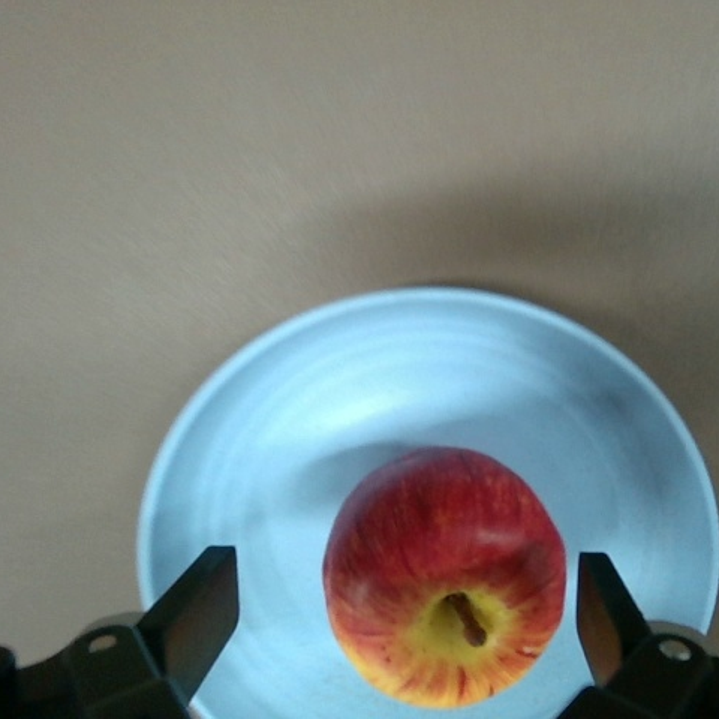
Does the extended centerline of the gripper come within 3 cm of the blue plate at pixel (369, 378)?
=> no
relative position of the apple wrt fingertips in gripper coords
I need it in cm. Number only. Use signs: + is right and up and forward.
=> 1.0, 1.3, -1.4
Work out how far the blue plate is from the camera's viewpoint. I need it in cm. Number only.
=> 20.3
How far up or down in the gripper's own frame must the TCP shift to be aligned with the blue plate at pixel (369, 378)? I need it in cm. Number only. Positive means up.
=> 5.4
